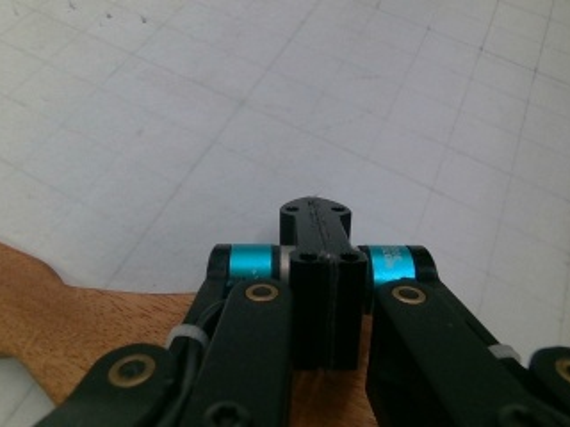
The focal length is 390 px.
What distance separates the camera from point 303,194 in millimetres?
123

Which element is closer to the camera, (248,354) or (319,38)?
(248,354)

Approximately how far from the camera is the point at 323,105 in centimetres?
14.1

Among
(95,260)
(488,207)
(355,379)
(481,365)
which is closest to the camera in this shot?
(481,365)

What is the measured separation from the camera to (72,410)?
47 mm

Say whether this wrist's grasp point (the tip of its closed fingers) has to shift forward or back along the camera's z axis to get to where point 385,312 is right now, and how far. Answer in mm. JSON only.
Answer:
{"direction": "back", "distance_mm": 49}

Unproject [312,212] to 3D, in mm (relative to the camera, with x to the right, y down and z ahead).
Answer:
(6, 0, 91)

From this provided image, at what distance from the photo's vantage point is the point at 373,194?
4.95 inches

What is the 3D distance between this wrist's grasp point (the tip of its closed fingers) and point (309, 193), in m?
0.017

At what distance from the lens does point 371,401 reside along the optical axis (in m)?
0.074

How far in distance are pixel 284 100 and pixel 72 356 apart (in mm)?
104

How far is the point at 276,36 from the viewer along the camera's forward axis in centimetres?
15.6

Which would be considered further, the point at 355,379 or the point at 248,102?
the point at 248,102

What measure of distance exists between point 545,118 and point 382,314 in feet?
0.427

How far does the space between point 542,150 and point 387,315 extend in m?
0.117

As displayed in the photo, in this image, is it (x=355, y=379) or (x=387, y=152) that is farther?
(x=387, y=152)

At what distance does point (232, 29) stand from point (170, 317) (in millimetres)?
120

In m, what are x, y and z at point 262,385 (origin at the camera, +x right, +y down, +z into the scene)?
(-0.003, 0.022, 0.049)

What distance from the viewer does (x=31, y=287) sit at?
9.8 centimetres

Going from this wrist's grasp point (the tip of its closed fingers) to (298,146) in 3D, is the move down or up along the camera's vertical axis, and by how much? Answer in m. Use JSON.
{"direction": "up", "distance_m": 0.030}

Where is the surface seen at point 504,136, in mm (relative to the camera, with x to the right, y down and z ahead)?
(81, -29, 144)

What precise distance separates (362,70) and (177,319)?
0.117 metres

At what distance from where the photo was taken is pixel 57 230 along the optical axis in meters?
0.109

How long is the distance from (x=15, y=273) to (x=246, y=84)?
0.096 m

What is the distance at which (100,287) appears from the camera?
4.07 inches

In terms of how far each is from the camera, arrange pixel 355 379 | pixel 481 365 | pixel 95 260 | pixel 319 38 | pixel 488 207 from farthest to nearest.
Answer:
pixel 319 38, pixel 488 207, pixel 95 260, pixel 355 379, pixel 481 365

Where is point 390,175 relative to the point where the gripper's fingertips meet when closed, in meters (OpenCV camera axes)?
(0.029, -0.020, 0.016)
